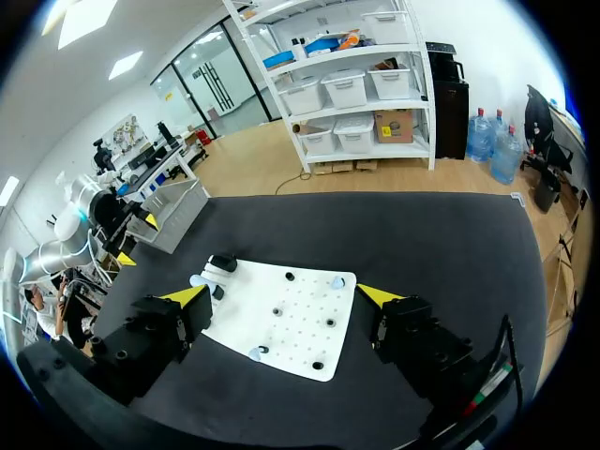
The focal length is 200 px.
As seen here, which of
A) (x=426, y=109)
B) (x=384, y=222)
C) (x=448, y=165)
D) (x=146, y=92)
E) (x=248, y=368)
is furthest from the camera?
(x=146, y=92)

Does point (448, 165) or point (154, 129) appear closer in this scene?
point (448, 165)

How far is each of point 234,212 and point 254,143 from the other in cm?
271.5

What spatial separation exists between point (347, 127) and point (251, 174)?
49.56 inches

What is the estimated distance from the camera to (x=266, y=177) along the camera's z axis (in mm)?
2075

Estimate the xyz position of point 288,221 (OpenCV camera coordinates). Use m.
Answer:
(0.000, 0.006, 0.399)

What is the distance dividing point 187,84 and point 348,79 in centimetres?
380.7

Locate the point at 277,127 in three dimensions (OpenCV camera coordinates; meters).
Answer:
(-0.188, -1.544, 3.086)

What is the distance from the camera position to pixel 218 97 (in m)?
3.280

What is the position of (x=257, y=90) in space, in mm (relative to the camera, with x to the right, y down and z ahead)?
(-560, -2328, 3025)

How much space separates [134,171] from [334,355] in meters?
2.371

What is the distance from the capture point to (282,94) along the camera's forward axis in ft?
4.138

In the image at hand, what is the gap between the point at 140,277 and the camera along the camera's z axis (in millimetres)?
469

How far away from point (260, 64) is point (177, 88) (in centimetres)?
346.8

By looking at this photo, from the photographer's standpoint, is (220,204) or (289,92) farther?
(289,92)

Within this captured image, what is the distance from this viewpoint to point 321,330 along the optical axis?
0.229 meters

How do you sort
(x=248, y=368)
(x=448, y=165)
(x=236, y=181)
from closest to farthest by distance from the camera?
(x=248, y=368), (x=448, y=165), (x=236, y=181)

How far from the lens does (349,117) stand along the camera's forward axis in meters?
1.475

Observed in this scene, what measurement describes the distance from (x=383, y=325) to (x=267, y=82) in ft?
5.210

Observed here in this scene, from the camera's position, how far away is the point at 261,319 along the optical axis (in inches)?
10.62

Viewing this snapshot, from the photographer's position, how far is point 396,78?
0.910 meters

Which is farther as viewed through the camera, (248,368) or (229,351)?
(229,351)

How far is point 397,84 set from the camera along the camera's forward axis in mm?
947
